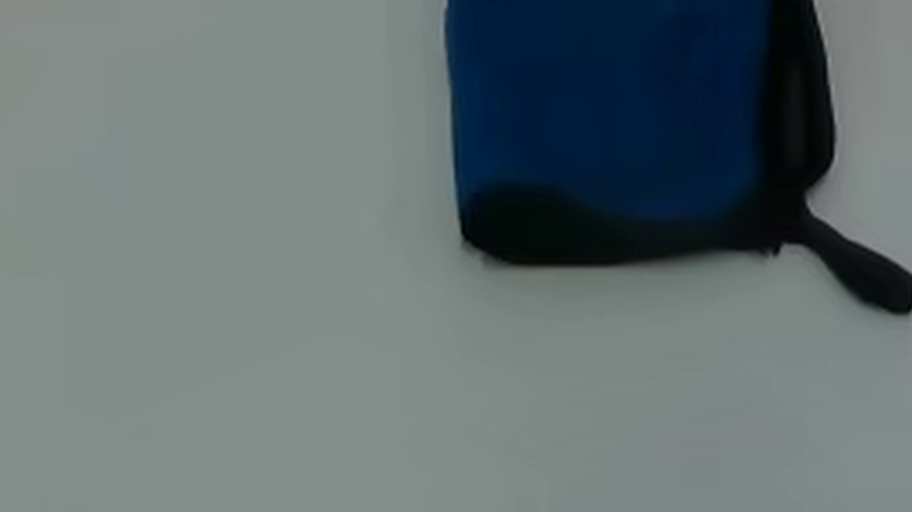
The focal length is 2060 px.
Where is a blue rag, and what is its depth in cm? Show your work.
Pixel: (628, 89)
Edges: (452, 118), (832, 118)
Apparent size = 832 - 452 = 380 px
Real size: about 10.9 cm
Depth = focal length * real size / apparent size = 2060 * 10.9 / 380 = 59.1 cm
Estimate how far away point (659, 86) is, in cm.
59.8
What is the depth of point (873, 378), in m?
0.561
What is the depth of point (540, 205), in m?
0.576
